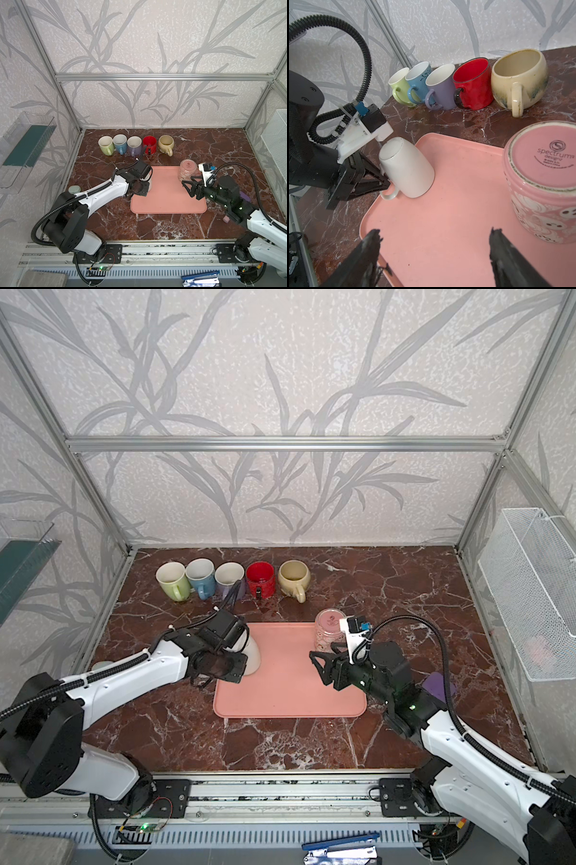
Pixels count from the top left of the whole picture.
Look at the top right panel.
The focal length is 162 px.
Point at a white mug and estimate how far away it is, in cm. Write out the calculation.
Pixel: (407, 171)
Endpoints: (404, 139), (409, 197)
Size in the image = sqrt((409 - 404)^2 + (197 - 139)^2) = 58 px
Actual size ≈ 11.1 cm
Distance from the camera = focal length * actual size / size in the image = 162 * 11.1 / 58 = 31.0 cm
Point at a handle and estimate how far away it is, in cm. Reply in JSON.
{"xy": [389, 196], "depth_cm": 35.2}
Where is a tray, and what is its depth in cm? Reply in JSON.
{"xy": [444, 223], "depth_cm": 27.5}
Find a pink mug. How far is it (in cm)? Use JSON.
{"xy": [557, 186], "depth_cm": 12.9}
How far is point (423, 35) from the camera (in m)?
0.663
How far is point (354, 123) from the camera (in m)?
0.234
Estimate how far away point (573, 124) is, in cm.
15.3
